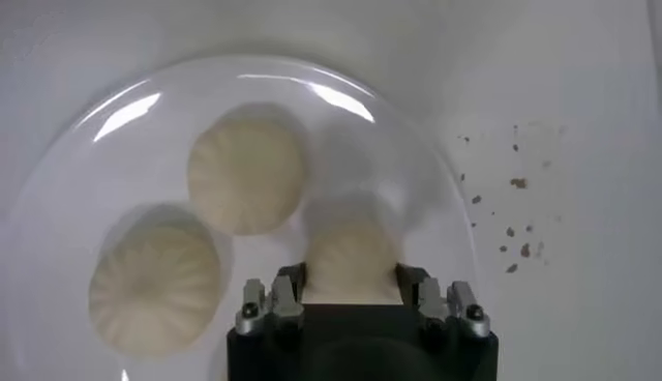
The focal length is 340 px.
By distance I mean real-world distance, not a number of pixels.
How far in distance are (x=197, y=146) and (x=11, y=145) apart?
0.132 m

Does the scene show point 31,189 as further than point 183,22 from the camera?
No

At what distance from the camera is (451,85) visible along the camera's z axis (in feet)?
0.924

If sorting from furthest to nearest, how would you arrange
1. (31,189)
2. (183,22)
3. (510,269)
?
(510,269), (183,22), (31,189)

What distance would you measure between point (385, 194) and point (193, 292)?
147mm

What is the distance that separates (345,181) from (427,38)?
13.9cm

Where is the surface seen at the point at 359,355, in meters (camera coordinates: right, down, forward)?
(0.009, 0.061, 0.130)

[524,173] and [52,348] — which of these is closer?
[52,348]

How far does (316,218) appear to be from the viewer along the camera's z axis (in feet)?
0.838

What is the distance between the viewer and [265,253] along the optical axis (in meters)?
0.250

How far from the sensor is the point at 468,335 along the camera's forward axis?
146 mm

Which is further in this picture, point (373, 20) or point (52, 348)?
point (373, 20)

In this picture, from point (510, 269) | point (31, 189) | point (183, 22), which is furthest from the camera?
point (510, 269)

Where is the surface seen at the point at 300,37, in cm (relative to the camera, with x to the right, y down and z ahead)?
(-2.7, -12.1, 26.5)

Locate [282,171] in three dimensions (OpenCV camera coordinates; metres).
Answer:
(-0.033, -0.015, 0.219)

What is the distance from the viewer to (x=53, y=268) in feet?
0.720

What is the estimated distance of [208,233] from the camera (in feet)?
0.788

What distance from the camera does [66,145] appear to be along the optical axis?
0.701 ft

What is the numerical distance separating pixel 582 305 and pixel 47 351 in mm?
409

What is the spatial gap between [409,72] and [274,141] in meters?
0.130

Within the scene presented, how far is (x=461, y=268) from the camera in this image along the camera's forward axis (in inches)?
10.28

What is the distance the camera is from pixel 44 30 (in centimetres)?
24.0

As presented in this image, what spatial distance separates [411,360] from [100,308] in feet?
0.563
